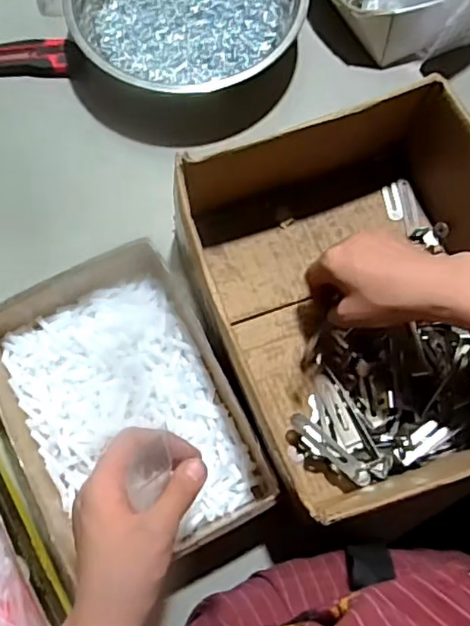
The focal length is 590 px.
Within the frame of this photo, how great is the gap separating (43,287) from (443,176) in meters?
0.38

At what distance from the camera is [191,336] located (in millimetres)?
534

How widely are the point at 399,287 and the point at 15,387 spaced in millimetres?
336

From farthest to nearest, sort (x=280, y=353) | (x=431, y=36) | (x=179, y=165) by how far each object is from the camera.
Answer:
1. (x=431, y=36)
2. (x=280, y=353)
3. (x=179, y=165)

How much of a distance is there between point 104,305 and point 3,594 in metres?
0.26

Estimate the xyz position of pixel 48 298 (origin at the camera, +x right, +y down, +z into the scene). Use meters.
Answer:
(-0.171, -0.013, 0.527)

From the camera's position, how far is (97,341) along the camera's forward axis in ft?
1.75

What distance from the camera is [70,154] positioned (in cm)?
63.8

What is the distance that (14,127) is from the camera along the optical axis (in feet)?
2.13

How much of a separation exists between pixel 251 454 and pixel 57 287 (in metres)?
0.22

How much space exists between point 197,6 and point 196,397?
447 mm

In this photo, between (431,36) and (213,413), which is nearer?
(213,413)

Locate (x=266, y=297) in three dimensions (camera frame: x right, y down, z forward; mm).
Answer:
(28, -15, 576)

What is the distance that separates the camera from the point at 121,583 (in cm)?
34.6

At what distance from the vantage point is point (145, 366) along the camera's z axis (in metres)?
0.53

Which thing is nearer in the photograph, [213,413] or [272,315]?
[213,413]

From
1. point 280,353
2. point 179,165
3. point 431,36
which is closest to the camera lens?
point 179,165

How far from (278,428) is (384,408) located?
0.306 feet

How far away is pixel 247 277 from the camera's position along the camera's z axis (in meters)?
0.58

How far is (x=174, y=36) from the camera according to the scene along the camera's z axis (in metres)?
0.65

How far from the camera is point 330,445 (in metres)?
0.52

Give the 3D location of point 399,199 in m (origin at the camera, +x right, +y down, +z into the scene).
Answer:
(0.165, -0.115, 0.615)
